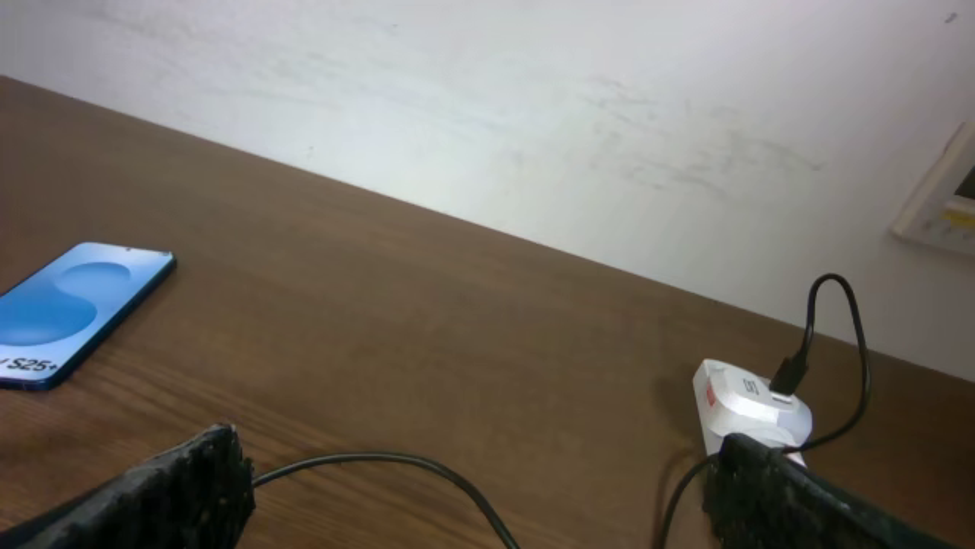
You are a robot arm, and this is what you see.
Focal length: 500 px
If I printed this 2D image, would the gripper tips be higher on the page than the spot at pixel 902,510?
Yes.
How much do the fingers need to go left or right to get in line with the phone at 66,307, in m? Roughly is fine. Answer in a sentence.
Taken left-right from the claw, the phone at 66,307 is located 0.28 m to the left.
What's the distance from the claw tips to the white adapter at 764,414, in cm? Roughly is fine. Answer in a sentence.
From the fingertips, the distance to the white adapter at 764,414 comes to 31 cm.
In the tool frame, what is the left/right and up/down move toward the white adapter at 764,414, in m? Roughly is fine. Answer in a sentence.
To center the white adapter at 764,414 on the tool axis, the gripper moves 0.19 m to the right and 0.16 m down.
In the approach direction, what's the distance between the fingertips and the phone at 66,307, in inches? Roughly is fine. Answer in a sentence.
Looking down the gripper's axis, the fingertips are behind the phone at 66,307 by 9 in.
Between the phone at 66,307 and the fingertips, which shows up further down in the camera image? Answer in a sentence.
The fingertips are further down in the camera image.
